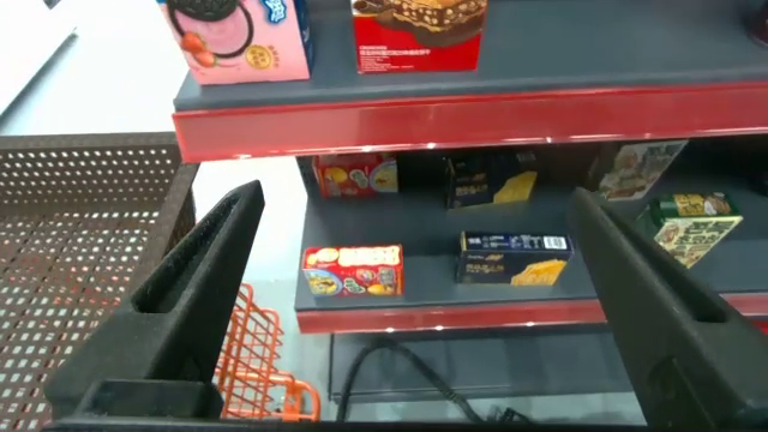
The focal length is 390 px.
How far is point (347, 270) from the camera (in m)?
0.665
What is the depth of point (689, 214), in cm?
55.6
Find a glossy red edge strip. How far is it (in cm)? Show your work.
Location: (639, 113)
Edges: (470, 96), (472, 145)
Apparent size = √((472 − 470)² + (145 − 96)²) = 49 px
Actual size ≈ 3.9 cm
Depth = focal length × actual size ÷ apparent size = 390 × 3.9 ÷ 49 = 31.0 cm
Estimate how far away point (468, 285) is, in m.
0.701
